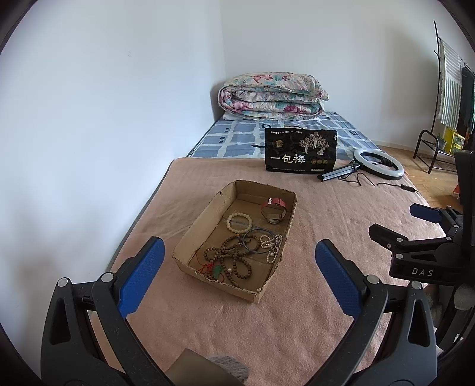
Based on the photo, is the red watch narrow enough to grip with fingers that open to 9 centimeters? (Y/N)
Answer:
Y
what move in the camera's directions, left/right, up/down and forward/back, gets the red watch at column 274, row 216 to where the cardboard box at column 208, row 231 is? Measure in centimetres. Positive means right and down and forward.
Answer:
(-14.8, +3.2, -0.9)
